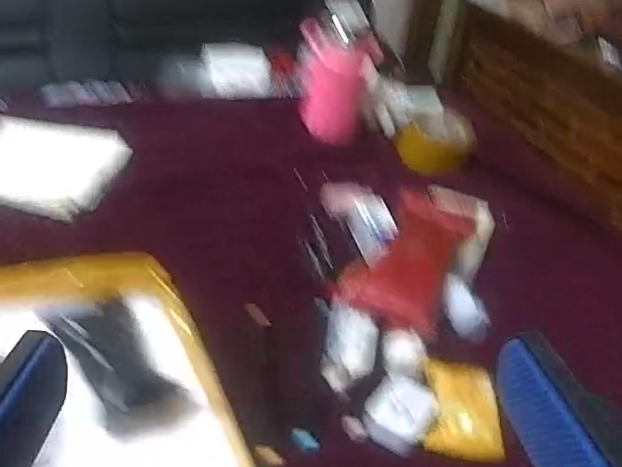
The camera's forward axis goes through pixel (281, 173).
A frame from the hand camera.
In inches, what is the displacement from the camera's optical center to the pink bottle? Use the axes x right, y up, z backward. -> (2.6, 5.5, -29.8)
